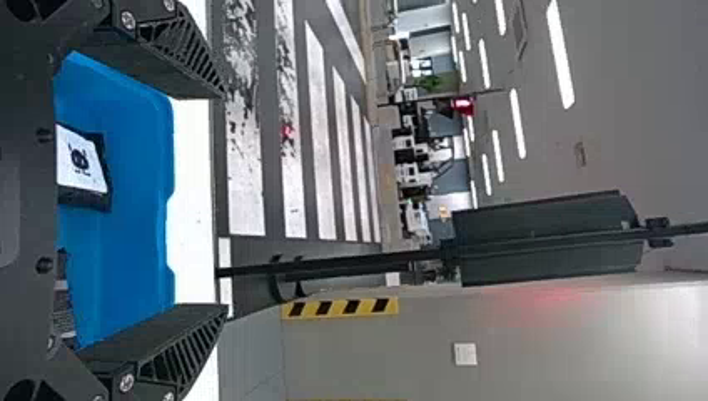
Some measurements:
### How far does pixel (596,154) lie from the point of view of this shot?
around 3.3 m

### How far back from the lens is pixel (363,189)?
around 5.6 m

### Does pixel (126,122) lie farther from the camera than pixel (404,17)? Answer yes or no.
no

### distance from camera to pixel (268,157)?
around 2.5 m

